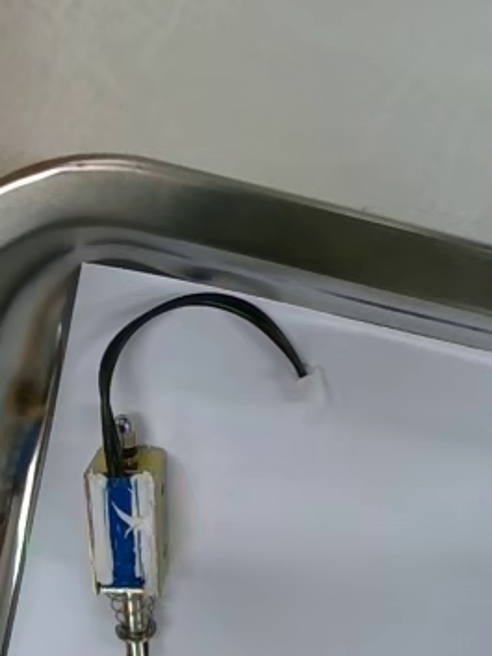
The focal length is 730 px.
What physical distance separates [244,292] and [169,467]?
0.04 m

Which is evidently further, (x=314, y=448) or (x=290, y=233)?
(x=314, y=448)

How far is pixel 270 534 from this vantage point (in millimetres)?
169

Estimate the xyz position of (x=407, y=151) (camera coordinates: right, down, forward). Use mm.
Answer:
(33, -36, 154)

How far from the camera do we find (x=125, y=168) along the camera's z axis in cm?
11.9

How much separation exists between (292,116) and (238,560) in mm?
100

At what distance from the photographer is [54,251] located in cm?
13.4

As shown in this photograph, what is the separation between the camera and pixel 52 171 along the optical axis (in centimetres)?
11.7

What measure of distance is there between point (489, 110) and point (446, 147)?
0.01m

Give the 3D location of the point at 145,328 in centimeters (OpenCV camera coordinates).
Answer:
(-2.1, 0.0, 15.4)

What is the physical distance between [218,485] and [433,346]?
57 millimetres

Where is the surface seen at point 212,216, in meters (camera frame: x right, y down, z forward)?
(-0.006, -0.018, 0.122)

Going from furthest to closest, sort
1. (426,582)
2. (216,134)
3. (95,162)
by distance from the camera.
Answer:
(426,582)
(216,134)
(95,162)

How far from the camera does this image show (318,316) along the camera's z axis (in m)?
0.16

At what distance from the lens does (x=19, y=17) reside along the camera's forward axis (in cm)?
13.9

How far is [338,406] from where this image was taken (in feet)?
0.54

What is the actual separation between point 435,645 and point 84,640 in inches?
3.46

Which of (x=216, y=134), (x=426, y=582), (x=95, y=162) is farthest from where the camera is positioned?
(x=426, y=582)

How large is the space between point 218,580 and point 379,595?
0.131 ft

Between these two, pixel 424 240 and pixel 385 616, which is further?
pixel 385 616

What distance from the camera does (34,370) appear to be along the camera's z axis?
0.15 m

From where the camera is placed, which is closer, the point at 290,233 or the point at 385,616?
the point at 290,233

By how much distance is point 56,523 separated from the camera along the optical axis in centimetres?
16.3
